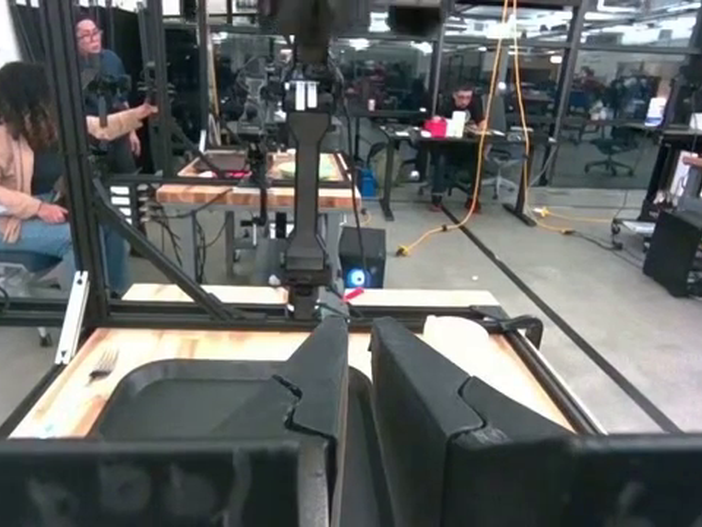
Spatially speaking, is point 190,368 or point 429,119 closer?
point 190,368

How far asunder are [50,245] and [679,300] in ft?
11.294

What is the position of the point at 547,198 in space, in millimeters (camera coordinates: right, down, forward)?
(2038, -678, 5079)

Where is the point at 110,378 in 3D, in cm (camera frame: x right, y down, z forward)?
(-34.6, 16.5, 66.4)

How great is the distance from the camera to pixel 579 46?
4.350 m

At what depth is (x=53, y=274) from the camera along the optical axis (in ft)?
6.265

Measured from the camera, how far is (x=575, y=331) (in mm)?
2578

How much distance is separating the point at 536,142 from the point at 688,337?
241.3 cm

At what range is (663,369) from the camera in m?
2.290

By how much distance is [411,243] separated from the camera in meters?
3.670

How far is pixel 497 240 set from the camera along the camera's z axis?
12.756ft

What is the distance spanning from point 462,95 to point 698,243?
6.717ft

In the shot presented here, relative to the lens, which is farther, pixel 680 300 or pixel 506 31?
pixel 506 31

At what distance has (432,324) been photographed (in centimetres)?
86.9

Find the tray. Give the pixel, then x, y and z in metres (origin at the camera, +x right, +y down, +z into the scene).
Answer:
[195, 395], at (-0.216, 0.183, 0.648)

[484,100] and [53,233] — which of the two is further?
[484,100]

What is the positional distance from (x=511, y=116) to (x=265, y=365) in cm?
429.2

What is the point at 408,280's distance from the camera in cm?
304.7
